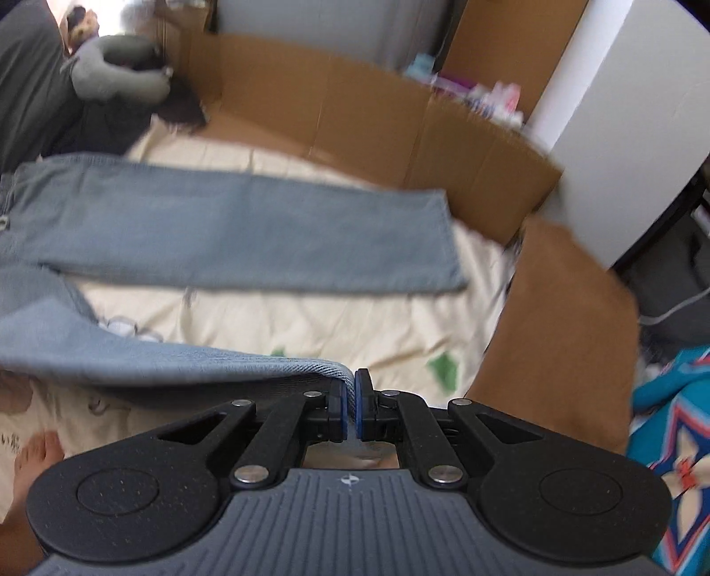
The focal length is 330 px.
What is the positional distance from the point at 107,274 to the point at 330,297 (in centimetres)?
29.7

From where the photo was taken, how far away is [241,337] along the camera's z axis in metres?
0.35

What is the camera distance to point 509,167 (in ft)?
1.48

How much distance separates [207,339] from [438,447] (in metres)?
0.32

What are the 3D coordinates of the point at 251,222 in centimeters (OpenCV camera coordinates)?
(-14.1, -12.3, 43.7)

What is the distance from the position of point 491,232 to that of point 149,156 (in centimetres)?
65.1

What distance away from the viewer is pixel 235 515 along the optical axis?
0.156 feet

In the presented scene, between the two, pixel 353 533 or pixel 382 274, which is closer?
pixel 353 533

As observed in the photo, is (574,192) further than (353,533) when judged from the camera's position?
Yes

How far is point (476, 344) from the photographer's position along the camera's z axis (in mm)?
417

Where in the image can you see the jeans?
(231, 221)

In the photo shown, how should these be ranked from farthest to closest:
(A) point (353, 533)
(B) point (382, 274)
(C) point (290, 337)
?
(B) point (382, 274) > (C) point (290, 337) > (A) point (353, 533)

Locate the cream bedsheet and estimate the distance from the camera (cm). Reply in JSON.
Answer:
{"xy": [310, 319], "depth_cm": 38.6}

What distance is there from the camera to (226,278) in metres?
0.38

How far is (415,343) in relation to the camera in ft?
1.32

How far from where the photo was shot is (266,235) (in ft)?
1.42

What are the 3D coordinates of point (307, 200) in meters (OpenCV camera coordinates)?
(-0.069, -0.169, 0.484)

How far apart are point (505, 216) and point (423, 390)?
1.130 feet

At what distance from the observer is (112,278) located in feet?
1.10
